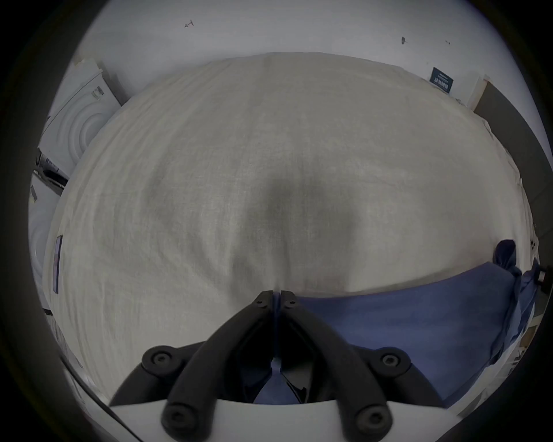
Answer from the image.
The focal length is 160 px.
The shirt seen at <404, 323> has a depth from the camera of 9.3 centimetres.
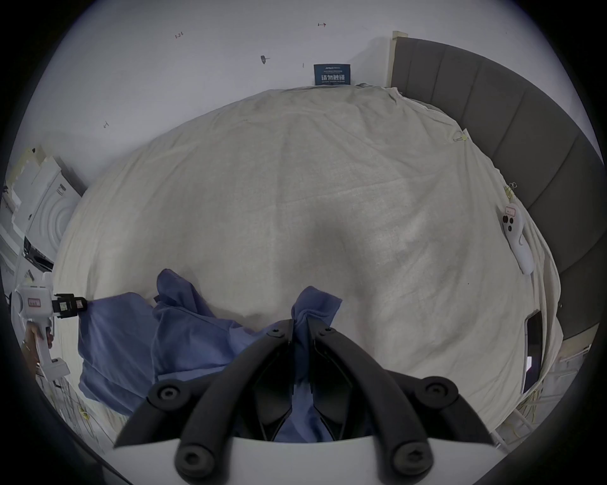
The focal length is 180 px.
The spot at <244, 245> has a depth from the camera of 23.0 centimetres.
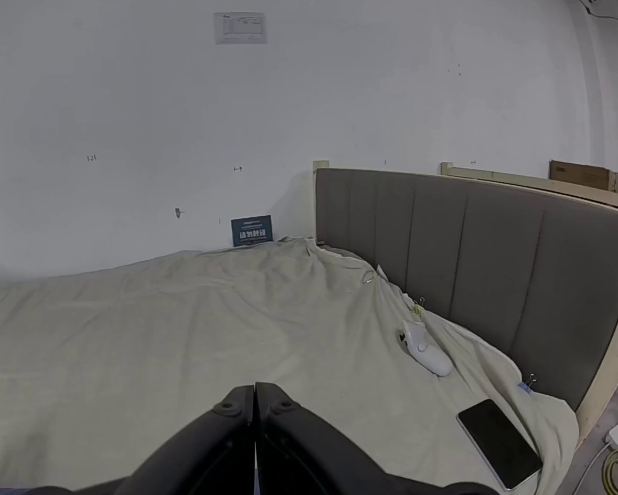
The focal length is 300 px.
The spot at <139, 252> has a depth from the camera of 110.8 centimetres.
